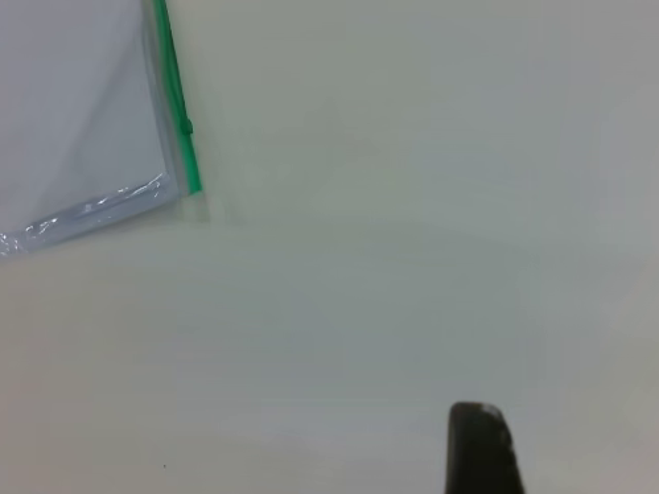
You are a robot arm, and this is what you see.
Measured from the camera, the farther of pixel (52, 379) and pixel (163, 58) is pixel (163, 58).
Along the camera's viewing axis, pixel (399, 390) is nineteen inches out.
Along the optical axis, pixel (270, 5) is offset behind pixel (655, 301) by five inches.
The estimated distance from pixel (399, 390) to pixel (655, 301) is seven inches.
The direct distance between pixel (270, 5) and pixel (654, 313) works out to fifteen inches.
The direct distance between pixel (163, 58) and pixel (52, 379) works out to ten inches.
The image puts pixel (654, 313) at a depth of twenty inches.
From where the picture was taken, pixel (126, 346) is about twenty inches away.
